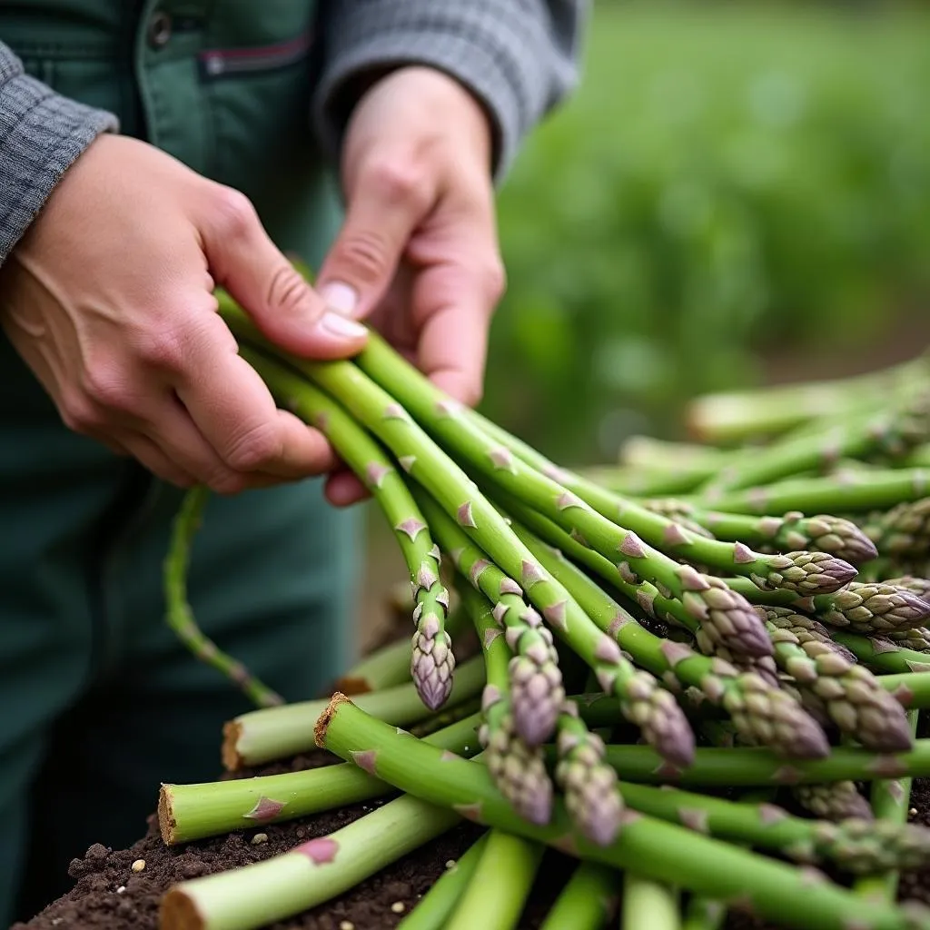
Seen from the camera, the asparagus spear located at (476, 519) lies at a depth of 0.477 m.
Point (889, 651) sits 0.458 m from the camera.
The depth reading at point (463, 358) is 0.556 m.
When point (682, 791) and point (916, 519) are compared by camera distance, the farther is point (916, 519).
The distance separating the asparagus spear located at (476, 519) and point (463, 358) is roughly 0.095 m.
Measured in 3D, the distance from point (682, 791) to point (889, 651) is 0.074 m.
